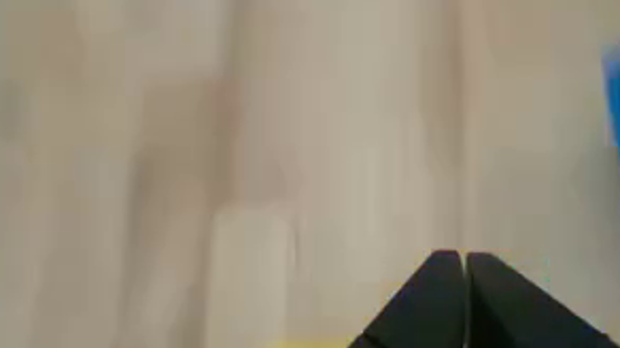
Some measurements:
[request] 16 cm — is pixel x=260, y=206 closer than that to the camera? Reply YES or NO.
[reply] NO
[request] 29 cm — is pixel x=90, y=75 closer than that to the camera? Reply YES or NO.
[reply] NO
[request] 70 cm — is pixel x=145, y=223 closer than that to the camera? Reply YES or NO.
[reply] YES
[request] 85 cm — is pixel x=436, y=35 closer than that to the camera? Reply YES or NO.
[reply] YES
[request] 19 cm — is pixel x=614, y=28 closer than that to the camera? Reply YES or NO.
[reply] NO
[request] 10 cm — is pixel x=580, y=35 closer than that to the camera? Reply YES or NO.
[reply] NO
